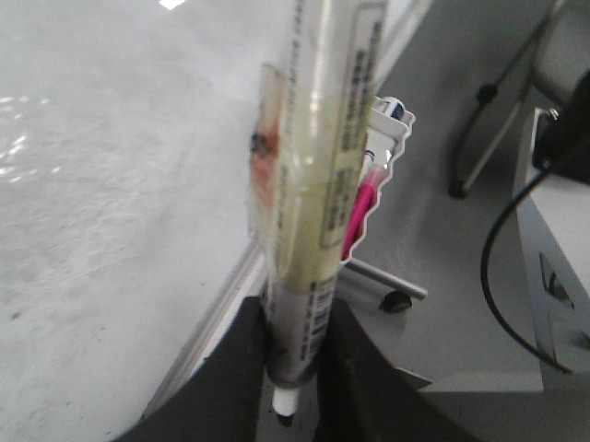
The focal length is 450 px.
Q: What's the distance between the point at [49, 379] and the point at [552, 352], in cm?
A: 50.8 centimeters.
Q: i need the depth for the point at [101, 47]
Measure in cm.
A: 17.4 centimeters.
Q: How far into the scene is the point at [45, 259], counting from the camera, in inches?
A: 6.1 inches.
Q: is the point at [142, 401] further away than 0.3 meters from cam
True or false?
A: False.
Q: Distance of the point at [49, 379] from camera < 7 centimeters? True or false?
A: False.
